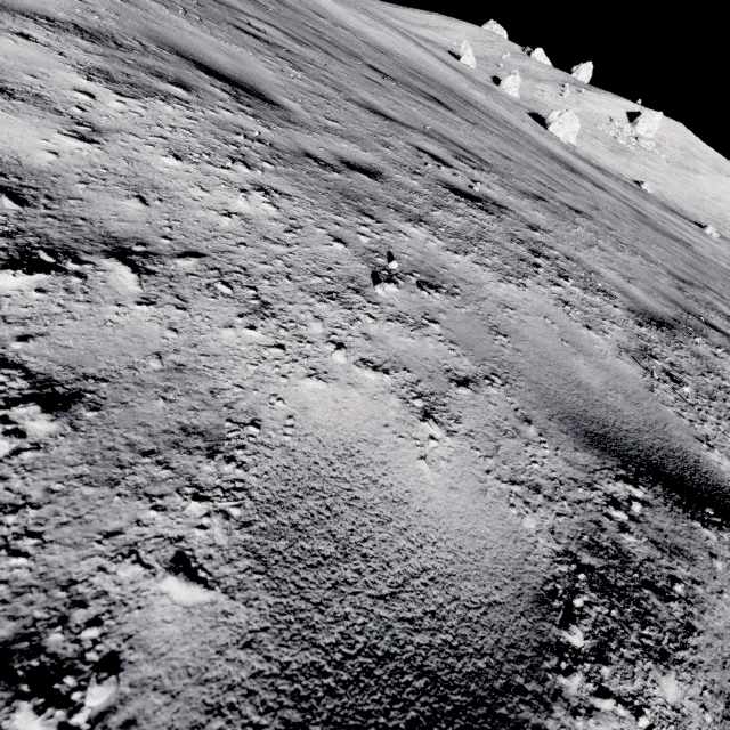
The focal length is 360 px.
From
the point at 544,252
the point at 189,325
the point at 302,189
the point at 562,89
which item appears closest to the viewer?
the point at 189,325

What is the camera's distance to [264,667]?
2.21 feet

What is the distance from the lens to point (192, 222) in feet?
4.96

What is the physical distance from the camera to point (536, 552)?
41.4 inches

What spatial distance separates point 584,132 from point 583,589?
188 ft

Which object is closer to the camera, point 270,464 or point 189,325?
point 270,464

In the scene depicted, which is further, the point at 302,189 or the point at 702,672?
the point at 302,189

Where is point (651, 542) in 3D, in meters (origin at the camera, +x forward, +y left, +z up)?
(1.25, -0.98, -0.61)

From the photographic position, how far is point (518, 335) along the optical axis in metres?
1.97

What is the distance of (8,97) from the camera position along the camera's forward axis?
1634 millimetres

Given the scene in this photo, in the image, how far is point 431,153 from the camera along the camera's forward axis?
446 cm

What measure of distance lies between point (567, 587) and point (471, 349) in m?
0.94

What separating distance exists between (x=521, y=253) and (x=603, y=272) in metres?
1.52

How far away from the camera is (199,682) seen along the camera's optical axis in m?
0.63

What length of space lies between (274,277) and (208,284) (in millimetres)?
260

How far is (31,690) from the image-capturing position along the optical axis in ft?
1.84

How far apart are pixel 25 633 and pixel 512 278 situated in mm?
2724

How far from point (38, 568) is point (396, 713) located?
0.71m

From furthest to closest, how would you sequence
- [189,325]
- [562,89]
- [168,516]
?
[562,89], [189,325], [168,516]

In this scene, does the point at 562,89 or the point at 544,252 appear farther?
the point at 562,89

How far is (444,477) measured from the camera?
3.64ft

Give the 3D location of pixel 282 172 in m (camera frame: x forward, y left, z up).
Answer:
(2.14, 0.48, 1.13)

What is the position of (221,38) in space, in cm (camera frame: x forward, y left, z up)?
(399, 156, 357)
